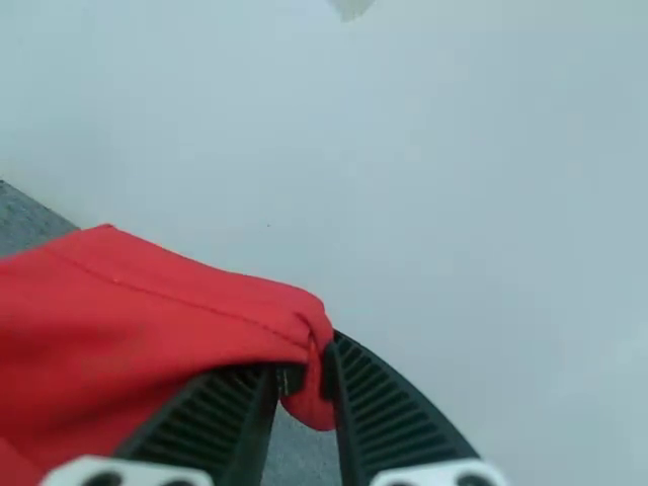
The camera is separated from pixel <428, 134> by 428 mm.
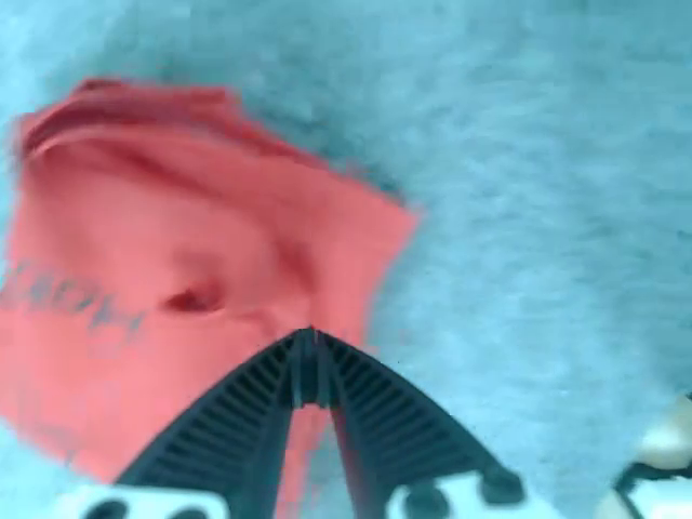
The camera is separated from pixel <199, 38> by 190 mm.
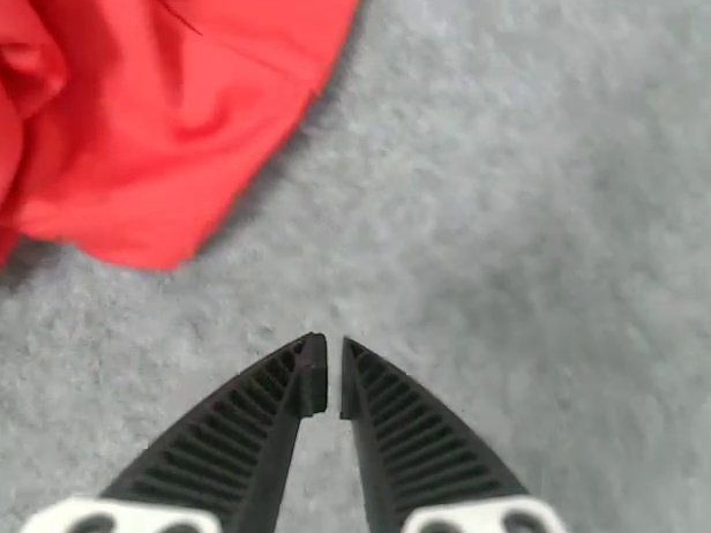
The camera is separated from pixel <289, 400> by 111 mm.
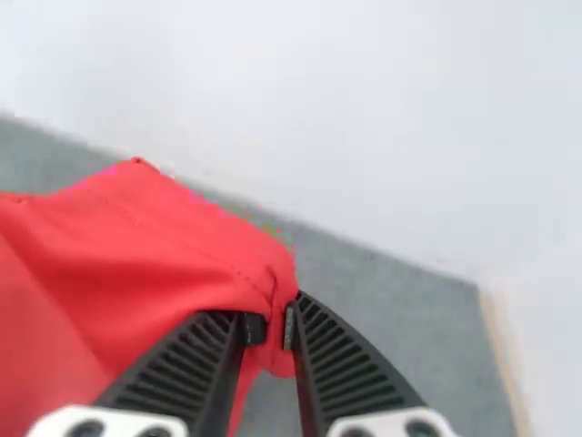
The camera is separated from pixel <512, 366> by 581 mm.
